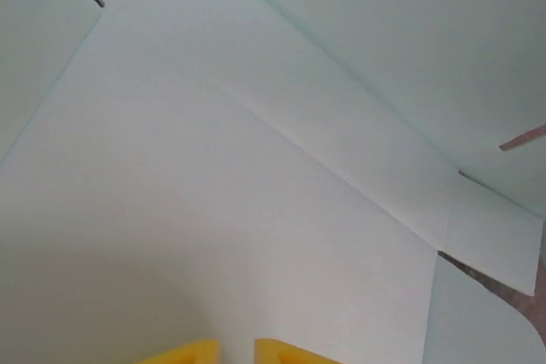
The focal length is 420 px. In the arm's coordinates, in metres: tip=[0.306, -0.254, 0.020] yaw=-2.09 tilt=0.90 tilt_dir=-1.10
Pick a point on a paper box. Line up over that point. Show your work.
Paper box: at (215, 182)
Spot straight below the gripper: (215, 356)
Error right in the image ≈ -0.001 m
Error up in the image ≈ 0.043 m
Image right, in the arm's axes = (cos(yaw), sin(yaw)) = (cos(-2.09), sin(-2.09)) = (-0.496, -0.868)
Image up, in the arm's axes = (-sin(yaw), cos(yaw)) = (0.868, -0.496)
Move = error right * image right + error up * image up = -0.001 * (-0.496, -0.868) + 0.043 * (0.868, -0.496) = (0.038, -0.020) m
New position = tip + move = (0.306, -0.254) + (0.038, -0.020) = (0.344, -0.274) m
Length of the move = sqrt(0.038^2 + (-0.020)^2) = 0.043 m
Lined up already (within 0.02 m)? 0.043 >= 0.02, so no
